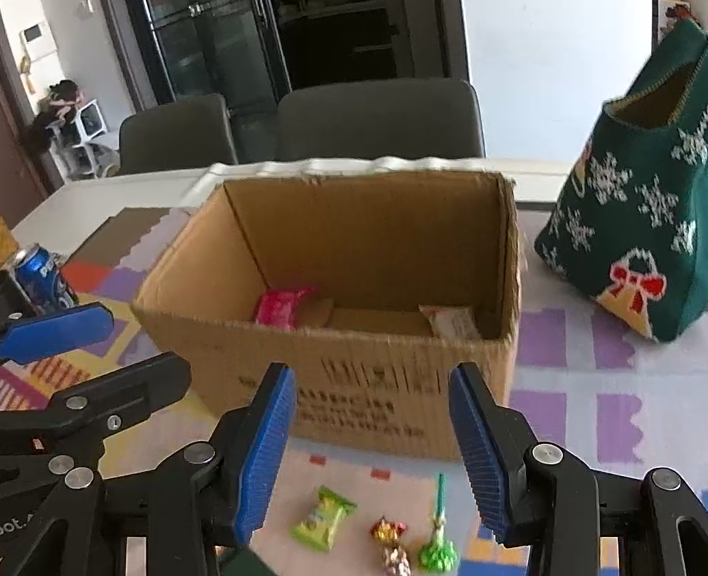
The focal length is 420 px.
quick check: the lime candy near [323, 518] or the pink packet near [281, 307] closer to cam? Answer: The lime candy
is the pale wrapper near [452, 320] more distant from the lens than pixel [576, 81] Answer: Nope
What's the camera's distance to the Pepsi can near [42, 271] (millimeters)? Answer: 442 millimeters
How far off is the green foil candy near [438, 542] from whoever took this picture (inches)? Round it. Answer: 9 inches
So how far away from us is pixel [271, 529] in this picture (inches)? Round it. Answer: 10 inches
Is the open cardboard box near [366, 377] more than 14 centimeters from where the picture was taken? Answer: Yep
